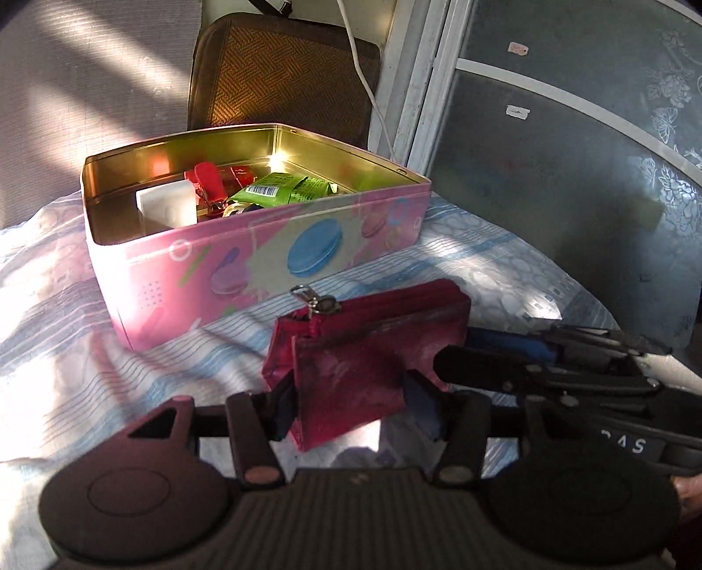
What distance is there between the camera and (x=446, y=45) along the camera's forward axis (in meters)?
0.44

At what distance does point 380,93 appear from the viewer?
1.881ft

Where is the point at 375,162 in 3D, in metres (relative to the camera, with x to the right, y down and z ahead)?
(0.019, -0.166, 0.364)

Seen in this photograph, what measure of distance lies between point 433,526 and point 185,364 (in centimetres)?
16.8

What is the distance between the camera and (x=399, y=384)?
0.478 feet

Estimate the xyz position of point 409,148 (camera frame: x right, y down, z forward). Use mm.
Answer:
(102, -312, 610)

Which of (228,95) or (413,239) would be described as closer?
(413,239)

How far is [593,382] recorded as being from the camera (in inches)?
4.05

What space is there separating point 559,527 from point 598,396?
83mm

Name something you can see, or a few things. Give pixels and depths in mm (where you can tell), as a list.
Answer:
- open pink macaron tin (263,263): 208 mm
- red zip wallet (364,351): 129 mm
- brown woven cushion (285,75): 409 mm
- red clip (211,184): 303 mm
- blue-patterned bed sheet (66,373)
- white block (167,206): 251 mm

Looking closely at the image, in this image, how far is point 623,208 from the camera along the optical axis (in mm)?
366

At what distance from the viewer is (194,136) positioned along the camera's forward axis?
37.6cm

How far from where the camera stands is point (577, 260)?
456 millimetres

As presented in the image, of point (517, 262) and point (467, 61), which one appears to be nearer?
point (517, 262)

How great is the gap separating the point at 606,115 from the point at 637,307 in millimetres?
309

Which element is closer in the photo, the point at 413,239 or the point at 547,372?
the point at 547,372

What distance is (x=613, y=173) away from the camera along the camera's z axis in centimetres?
35.7

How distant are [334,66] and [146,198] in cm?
40.5
